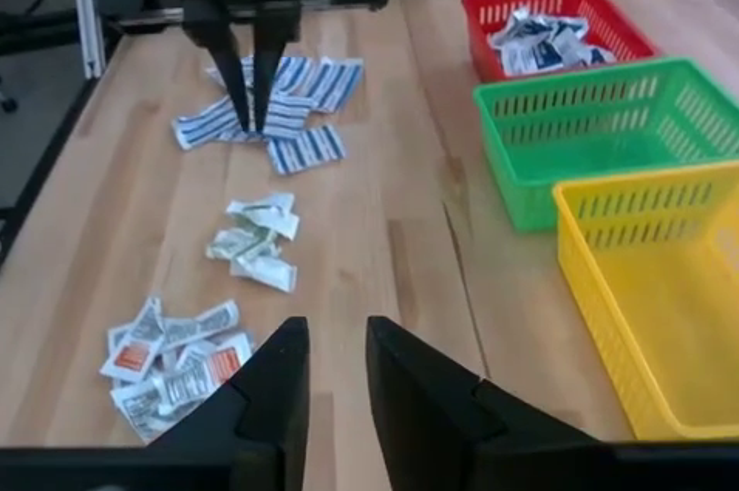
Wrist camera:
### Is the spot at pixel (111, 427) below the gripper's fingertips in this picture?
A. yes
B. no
A

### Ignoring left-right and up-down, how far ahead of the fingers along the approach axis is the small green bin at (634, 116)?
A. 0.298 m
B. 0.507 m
A

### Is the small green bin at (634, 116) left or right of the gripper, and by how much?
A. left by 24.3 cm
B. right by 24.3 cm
B

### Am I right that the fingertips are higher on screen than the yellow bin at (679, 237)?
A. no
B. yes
A

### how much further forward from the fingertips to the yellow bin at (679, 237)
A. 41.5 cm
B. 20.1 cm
B

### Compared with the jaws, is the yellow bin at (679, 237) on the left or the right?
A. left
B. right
B

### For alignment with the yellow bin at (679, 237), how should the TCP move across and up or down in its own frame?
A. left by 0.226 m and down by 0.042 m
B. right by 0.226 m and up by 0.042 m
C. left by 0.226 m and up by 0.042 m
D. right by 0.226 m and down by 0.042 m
D

